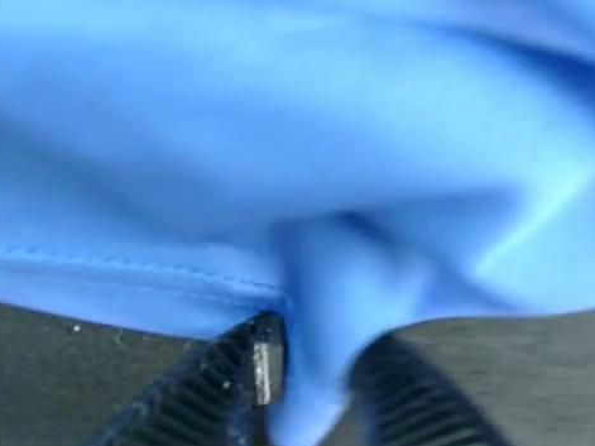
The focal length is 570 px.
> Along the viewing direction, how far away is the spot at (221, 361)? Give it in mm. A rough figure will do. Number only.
111
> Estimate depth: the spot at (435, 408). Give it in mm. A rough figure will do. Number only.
94
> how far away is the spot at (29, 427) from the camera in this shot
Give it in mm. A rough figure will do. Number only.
149
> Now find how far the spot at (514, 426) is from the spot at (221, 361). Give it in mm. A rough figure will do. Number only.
71
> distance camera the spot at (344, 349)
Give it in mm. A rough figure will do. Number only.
118
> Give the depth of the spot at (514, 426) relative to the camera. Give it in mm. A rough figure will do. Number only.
129
